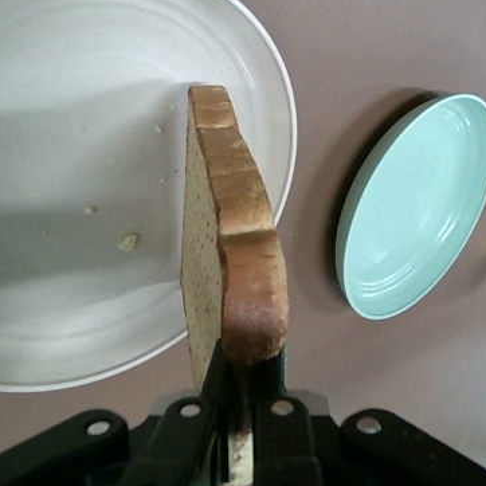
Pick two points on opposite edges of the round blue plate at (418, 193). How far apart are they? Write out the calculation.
True size ~ 19.4 cm
Opposite edges: (355, 309), (474, 95)
Apparent size = sqrt((474 - 355)**2 + (309 - 95)**2) = 245 px
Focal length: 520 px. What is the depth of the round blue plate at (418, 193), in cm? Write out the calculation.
Distance = focal length * true size / apparent size = 520 * 19.4 / 245 = 41.2 cm
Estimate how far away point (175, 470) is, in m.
0.090
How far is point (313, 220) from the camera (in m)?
0.374
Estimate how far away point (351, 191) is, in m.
0.374
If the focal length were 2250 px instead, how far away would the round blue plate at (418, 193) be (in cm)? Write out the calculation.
Distance = focal length * true size / apparent size = 2250 * 19.4 / 245 = 178.2 cm
